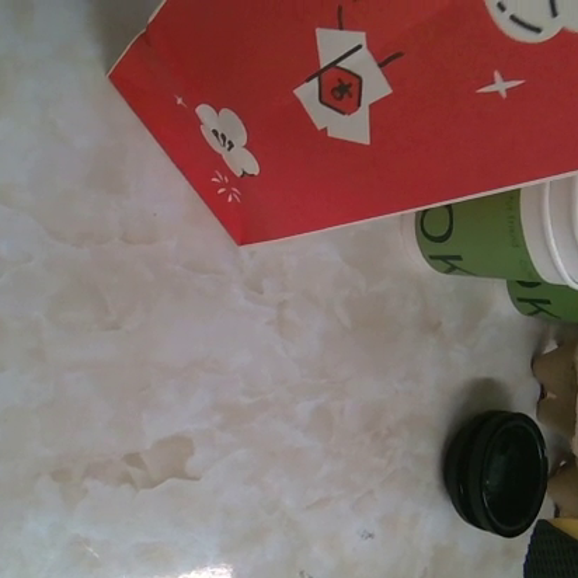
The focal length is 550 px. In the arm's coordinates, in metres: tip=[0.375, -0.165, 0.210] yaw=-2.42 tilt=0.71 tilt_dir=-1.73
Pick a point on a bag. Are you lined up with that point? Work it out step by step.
Bag: at (415, 98)
Spot straight below the gripper: (25, 403)
Error right in the image ≈ 0.078 m
Error up in the image ≈ 0.104 m
Image right, in the arm's axes = (cos(yaw), sin(yaw)) = (cos(-2.42), sin(-2.42)) = (-0.751, -0.661)
Image up, in the arm's axes = (-sin(yaw), cos(yaw)) = (0.661, -0.751)
Move = error right · image right + error up · image up = 0.078 · (-0.751, -0.661) + 0.104 · (0.661, -0.751) = (0.010, -0.130) m
Target = tip + move = (0.375, -0.165) + (0.010, -0.130) = (0.385, -0.295) m
Length of the move = √(0.010² + (-0.130)²) = 0.130 m
Lined up (within 0.02 m)? 0.130 ≥ 0.02, so no
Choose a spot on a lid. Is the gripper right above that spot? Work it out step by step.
Lid: at (497, 473)
Spot straight below the gripper: (25, 403)
Error right in the image ≈ 0.332 m
Error up in the image ≈ -0.074 m
Image right, in the arm's axes = (cos(yaw), sin(yaw)) = (cos(-2.42), sin(-2.42)) = (-0.751, -0.661)
Image up, in the arm's axes = (-sin(yaw), cos(yaw)) = (0.661, -0.751)
Move = error right · image right + error up · image up = 0.332 · (-0.751, -0.661) + (-0.074) · (0.661, -0.751) = (-0.298, -0.164) m
Target = tip + move = (0.375, -0.165) + (-0.298, -0.164) = (0.077, -0.329) m
Length of the move = √((-0.298)² + (-0.164)²) = 0.340 m
Lined up (within 0.02 m)? 0.340 ≥ 0.02, so no
